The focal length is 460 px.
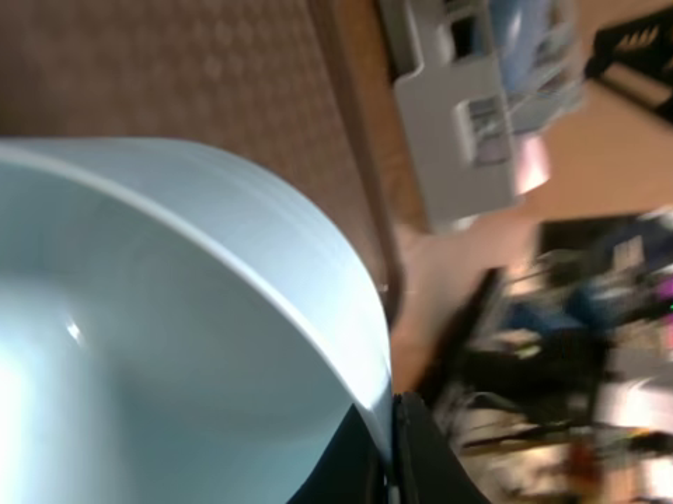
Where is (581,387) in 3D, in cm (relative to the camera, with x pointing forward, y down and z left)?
(39.4, 12.4, -22.4)

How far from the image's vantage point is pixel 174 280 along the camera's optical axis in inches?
5.39

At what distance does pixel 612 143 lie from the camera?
2.553 feet

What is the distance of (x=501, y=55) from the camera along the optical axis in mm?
442

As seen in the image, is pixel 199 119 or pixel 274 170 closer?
pixel 199 119

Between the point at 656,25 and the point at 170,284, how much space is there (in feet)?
0.960

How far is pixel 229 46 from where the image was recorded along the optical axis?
11.02 inches

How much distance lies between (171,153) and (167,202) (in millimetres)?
23

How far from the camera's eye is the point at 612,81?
0.298m

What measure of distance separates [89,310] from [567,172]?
2.927ft

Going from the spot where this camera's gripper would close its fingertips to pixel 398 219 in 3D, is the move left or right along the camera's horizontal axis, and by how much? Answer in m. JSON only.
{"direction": "right", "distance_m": 0.051}

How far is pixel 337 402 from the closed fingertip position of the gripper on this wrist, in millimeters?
41

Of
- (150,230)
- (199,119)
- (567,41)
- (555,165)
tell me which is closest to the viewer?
(150,230)

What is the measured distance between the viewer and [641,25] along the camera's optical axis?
0.245m

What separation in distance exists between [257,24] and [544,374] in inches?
14.90

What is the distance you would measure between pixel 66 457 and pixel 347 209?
0.861 feet

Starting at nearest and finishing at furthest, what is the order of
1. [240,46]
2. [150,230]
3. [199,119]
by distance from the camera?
[150,230]
[199,119]
[240,46]

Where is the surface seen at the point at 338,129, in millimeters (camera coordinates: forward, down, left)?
(363, -97, -3)

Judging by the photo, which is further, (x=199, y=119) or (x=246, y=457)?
(x=199, y=119)

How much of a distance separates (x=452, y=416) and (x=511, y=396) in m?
0.062

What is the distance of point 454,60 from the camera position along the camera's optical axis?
1.297 feet

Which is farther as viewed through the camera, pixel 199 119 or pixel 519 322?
pixel 519 322

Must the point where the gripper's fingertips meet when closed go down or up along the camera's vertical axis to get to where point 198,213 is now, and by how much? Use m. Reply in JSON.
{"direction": "up", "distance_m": 0.040}

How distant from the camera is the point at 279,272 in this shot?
7.3cm

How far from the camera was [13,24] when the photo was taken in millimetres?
194

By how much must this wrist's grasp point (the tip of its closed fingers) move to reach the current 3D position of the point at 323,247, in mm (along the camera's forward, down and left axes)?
(-1, -35, 12)

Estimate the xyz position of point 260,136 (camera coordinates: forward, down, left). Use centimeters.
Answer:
(29.5, -7.3, 4.8)
